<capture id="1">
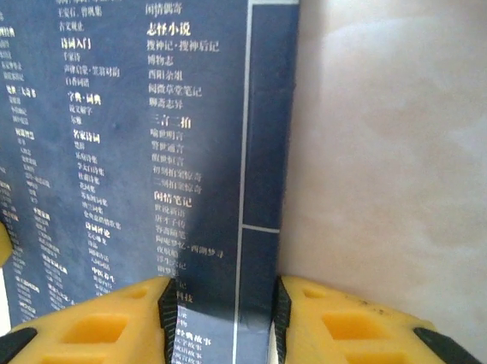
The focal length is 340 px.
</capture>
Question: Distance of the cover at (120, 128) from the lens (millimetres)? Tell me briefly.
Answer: About 90mm from the camera.

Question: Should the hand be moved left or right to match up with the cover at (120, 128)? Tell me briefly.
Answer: It's left for the cover at (120, 128).

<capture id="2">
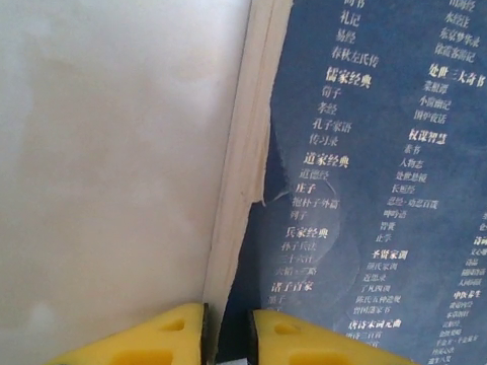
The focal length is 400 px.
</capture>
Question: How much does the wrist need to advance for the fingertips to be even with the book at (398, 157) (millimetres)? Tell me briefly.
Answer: I'd say 23mm.

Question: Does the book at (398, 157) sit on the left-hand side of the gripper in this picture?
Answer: No

